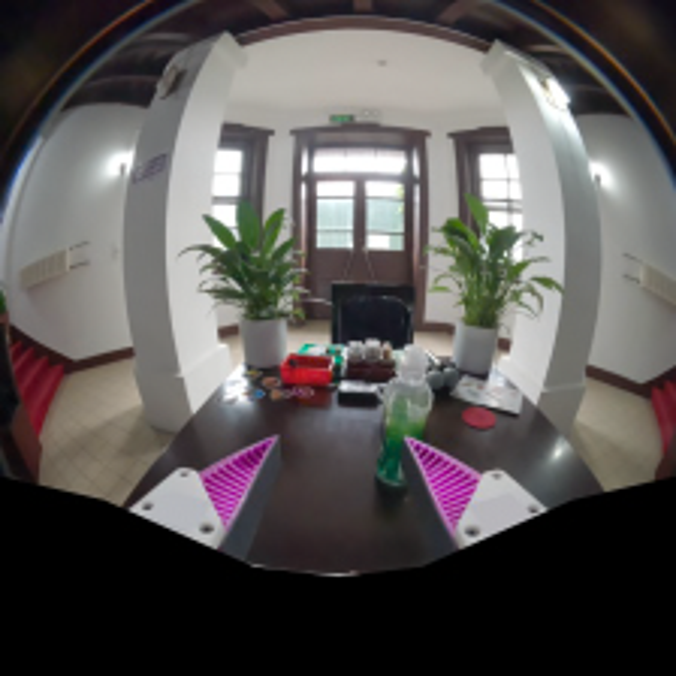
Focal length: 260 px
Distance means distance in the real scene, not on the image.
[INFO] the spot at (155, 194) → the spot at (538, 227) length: 214 centimetres
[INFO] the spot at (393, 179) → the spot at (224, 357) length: 331 centimetres
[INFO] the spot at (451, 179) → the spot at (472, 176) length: 37 centimetres
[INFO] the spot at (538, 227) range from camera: 108 centimetres
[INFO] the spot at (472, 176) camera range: 288 centimetres
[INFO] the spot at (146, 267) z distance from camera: 113 centimetres
